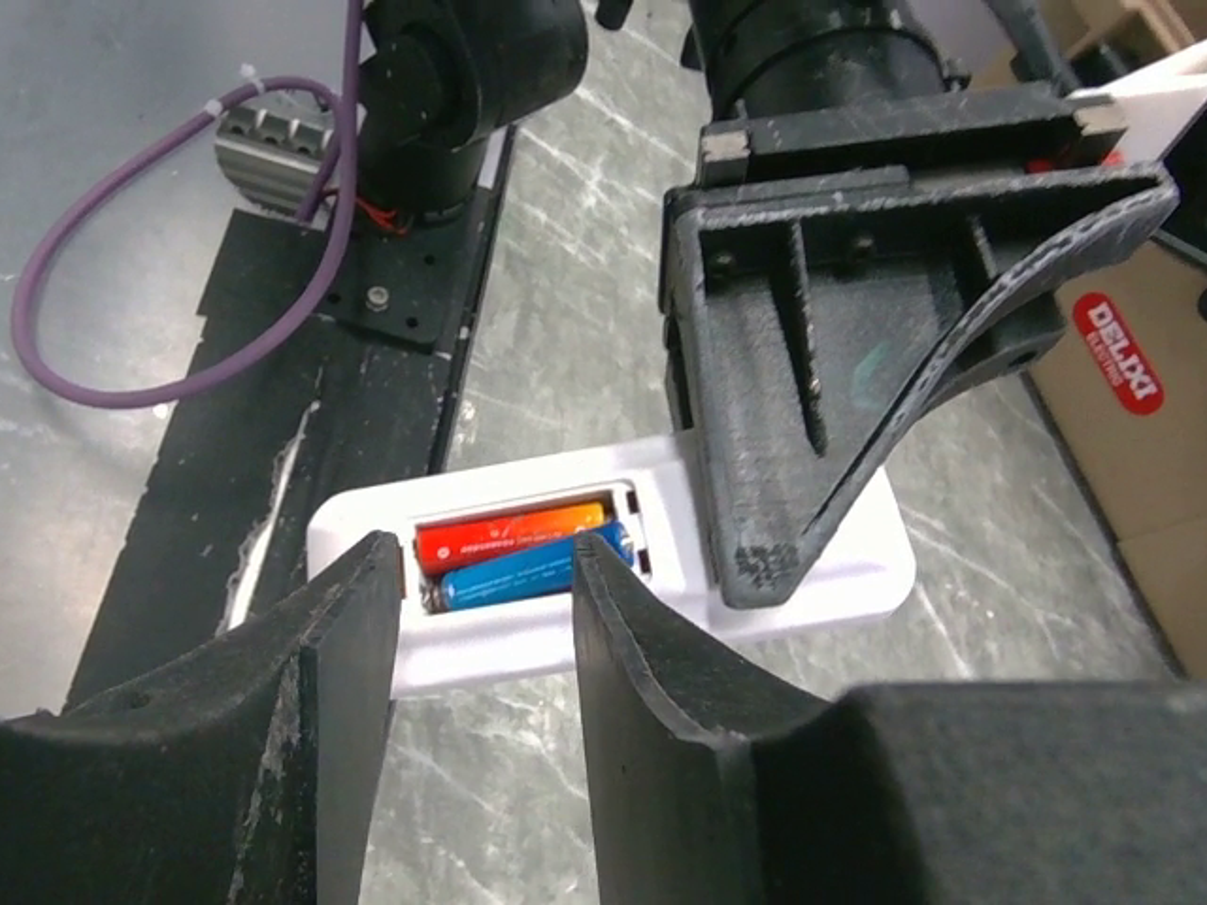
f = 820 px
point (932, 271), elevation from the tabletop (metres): 0.247
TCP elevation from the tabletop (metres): 0.221
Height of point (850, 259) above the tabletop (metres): 0.242
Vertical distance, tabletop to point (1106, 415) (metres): 0.043
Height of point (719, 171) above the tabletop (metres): 0.244
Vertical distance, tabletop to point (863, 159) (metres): 0.252
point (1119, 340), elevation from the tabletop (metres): 0.072
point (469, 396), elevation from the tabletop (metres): 0.000
